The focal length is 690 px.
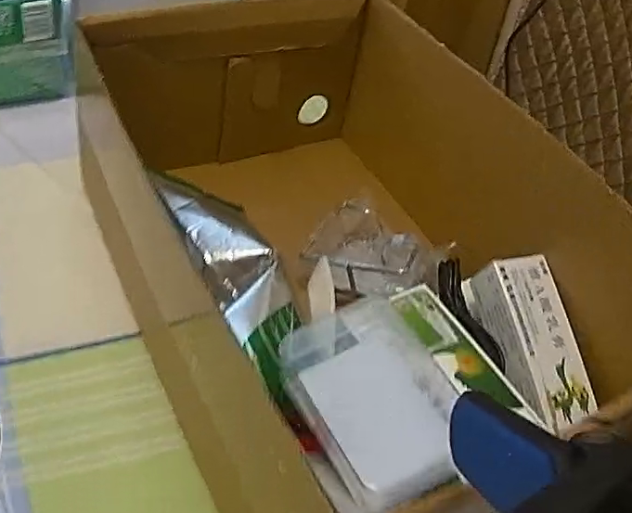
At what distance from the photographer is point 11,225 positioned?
40.6 centimetres

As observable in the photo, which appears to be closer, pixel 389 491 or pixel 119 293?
pixel 389 491

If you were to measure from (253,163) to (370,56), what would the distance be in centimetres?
11.3

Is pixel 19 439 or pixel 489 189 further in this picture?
pixel 489 189

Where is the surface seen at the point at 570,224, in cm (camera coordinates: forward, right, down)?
(34.4, 13.3, -1.6)

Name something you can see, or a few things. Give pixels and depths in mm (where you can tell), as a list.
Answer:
- silver foil bag [223,250]: 352 mm
- white flat packet [371,408]: 292 mm
- open cardboard box [148,232]

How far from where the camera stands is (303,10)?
0.426 meters

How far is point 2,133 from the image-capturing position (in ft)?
1.542

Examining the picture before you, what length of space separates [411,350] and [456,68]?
17.4 centimetres

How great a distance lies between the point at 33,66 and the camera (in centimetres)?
47.6

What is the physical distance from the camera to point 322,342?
0.314m

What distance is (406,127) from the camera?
0.451m

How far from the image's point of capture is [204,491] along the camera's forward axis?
1.016 feet

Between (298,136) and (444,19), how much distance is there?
0.515 m

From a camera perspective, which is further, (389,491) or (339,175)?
(339,175)

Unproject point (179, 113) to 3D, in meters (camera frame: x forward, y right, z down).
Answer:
(0.436, -0.088, -0.093)

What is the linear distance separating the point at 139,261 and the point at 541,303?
0.205m

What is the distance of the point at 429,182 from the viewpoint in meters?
0.448
